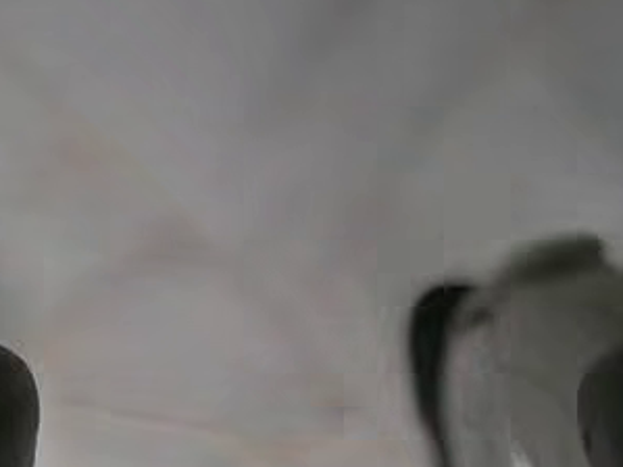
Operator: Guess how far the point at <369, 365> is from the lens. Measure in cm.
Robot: Estimated at 57.5 cm.
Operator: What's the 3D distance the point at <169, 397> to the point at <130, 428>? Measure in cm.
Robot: Around 3.6 cm, point to point.
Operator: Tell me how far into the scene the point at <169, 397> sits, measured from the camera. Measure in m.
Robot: That's 0.574 m.
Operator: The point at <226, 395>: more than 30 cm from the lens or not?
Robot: Yes
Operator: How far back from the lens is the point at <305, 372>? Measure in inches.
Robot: Maybe 22.6 in.
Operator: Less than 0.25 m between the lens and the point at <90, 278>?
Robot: No
